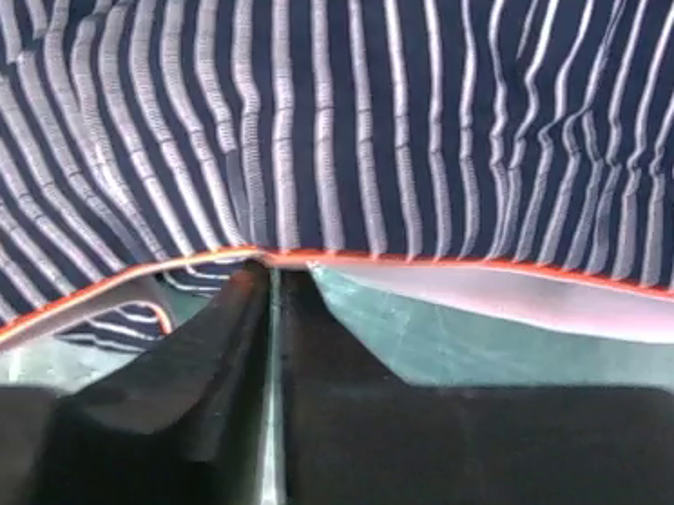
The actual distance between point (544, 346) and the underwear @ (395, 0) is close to 111mm.
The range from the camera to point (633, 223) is 140mm.
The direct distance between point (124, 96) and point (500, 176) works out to 73mm.
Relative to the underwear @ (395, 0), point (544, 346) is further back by 72mm.
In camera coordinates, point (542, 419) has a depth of 34mm.
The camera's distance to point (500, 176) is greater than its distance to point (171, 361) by 46mm.
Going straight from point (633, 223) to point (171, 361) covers 95mm.
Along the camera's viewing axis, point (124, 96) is 133mm out.
